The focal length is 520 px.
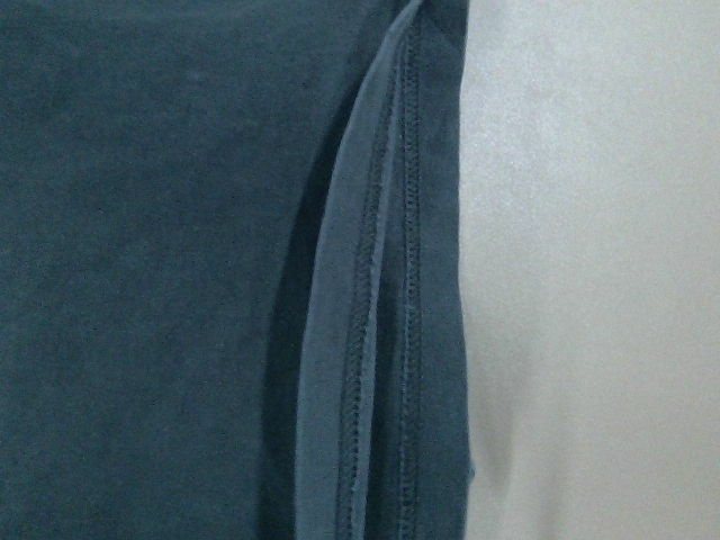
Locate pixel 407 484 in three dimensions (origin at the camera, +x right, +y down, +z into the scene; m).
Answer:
(0.014, 0.065, 0.156)

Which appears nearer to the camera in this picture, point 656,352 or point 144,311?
point 144,311

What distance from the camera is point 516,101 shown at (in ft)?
0.638

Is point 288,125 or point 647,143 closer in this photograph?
point 288,125

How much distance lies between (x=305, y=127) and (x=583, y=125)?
0.106 metres

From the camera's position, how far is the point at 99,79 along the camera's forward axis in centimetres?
16.8

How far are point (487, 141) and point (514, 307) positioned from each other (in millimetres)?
61

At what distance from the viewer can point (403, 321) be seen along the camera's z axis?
0.538 ft

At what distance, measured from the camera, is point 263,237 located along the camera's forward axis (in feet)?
0.547

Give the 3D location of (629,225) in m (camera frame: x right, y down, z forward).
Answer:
(0.101, -0.016, 0.195)

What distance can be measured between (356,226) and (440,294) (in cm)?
3.5

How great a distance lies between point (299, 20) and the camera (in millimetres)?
179

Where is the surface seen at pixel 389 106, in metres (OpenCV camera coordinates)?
(0.010, -0.055, 0.177)

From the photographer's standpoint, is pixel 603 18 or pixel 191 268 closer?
pixel 191 268

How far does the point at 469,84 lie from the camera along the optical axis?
0.193 metres

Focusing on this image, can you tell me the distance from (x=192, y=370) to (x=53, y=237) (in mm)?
59

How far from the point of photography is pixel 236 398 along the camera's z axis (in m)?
0.159

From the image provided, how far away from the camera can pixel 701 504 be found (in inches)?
7.29

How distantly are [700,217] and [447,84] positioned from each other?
111 millimetres

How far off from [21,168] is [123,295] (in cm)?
5.0

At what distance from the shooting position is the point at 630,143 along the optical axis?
199 millimetres
